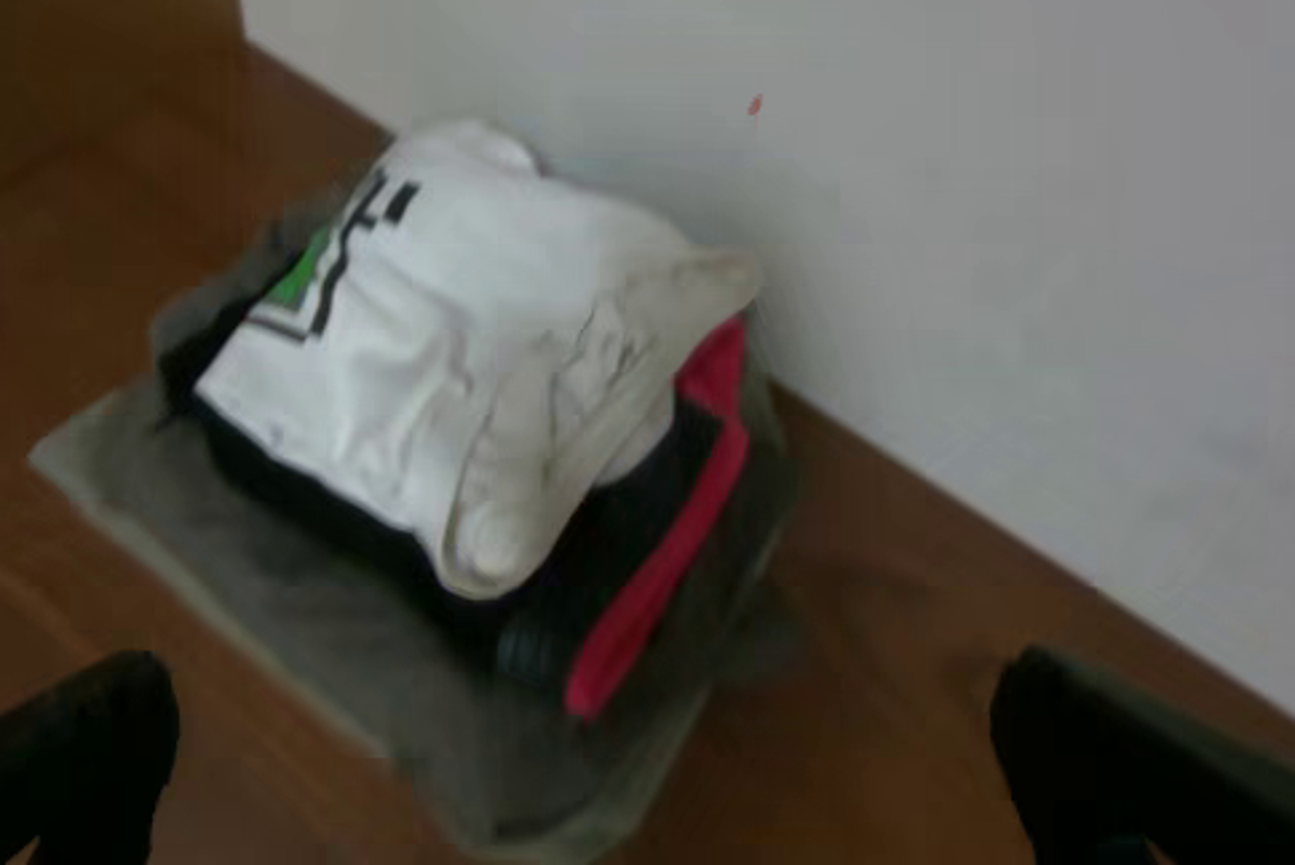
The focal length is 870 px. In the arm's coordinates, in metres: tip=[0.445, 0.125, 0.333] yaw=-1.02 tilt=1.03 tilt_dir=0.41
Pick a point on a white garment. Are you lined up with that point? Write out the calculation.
White garment: at (450, 368)
Going straight down, the gripper lands at: (408, 861)
Gap right in the image ≈ -0.009 m (measured in the arm's xy plane; from this camera angle, the point appears right of the landing spot)
Gap up in the image ≈ 0.185 m
Image right, in the arm's axes = (cos(yaw), sin(yaw)) = (cos(-1.02), sin(-1.02)) = (0.523, -0.852)
Image up, in the arm's axes = (-sin(yaw), cos(yaw)) = (0.852, 0.523)
Move = gap right * image right + gap up * image up = -0.009 * (0.523, -0.852) + 0.185 * (0.852, 0.523) = (0.153, 0.104) m
Goal = tip + move = (0.445, 0.125) + (0.153, 0.104) = (0.598, 0.229) m
Distance to move = sqrt(0.153^2 + 0.104^2) = 0.185 m
Lined up (within 0.02 m)? 0.185 >= 0.02, so no
